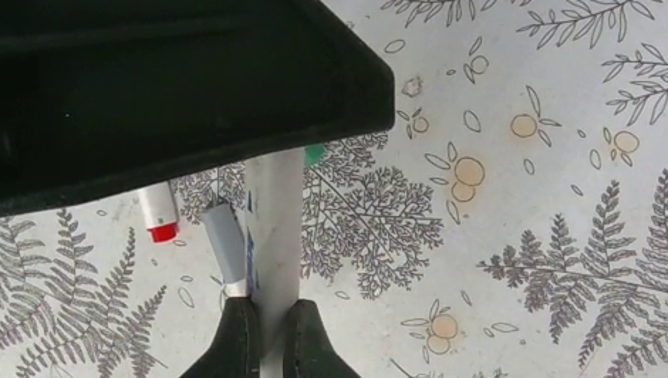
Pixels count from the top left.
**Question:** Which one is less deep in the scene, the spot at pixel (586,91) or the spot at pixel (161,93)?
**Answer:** the spot at pixel (161,93)

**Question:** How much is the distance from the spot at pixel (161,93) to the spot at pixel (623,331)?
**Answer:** roughly 19.5 cm

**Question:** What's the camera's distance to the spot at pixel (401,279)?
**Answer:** roughly 23.9 cm

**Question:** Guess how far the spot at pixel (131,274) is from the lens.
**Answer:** roughly 25.8 cm

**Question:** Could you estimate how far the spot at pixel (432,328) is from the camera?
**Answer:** roughly 23.9 cm

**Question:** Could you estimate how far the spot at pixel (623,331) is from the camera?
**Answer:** roughly 22.8 cm

